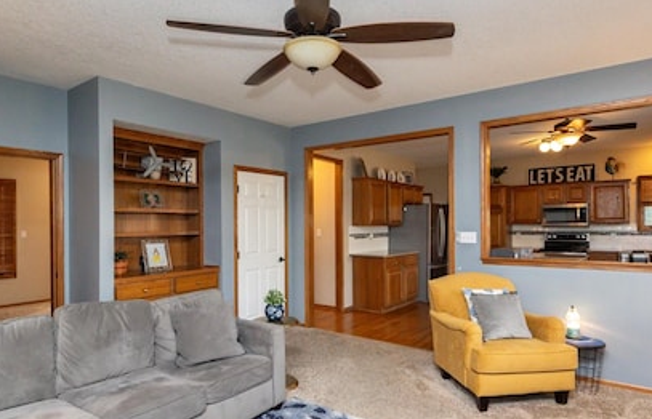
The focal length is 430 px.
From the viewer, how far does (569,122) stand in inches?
177

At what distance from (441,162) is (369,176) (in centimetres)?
222

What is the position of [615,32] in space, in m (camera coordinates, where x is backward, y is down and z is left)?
(-3.10, -1.19, -1.97)

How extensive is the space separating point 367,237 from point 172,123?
3747 mm

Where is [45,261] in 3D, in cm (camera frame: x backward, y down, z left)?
(-656, 82, 428)

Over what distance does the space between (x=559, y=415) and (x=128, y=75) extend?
440 centimetres

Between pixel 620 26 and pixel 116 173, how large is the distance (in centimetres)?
463

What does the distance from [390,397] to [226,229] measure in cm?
277

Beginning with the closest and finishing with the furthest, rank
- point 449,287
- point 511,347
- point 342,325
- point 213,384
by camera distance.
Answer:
point 213,384
point 511,347
point 449,287
point 342,325

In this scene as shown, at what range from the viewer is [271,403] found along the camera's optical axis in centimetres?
291

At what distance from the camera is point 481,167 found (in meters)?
4.31

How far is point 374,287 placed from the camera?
6.55 m

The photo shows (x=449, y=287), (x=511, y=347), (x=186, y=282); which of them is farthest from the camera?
(x=186, y=282)

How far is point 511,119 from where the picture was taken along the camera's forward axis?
4174 mm

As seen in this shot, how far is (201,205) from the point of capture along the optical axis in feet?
17.3

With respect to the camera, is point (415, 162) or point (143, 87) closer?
point (143, 87)

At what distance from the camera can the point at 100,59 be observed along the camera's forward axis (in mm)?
3595

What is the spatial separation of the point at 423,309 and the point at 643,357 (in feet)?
11.7

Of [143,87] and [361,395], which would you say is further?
[143,87]

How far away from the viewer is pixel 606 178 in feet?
23.9

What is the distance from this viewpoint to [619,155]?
23.6 ft

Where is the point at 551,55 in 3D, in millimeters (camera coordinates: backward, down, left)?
(-3482, -1170, -1737)

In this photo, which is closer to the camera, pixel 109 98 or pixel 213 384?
pixel 213 384
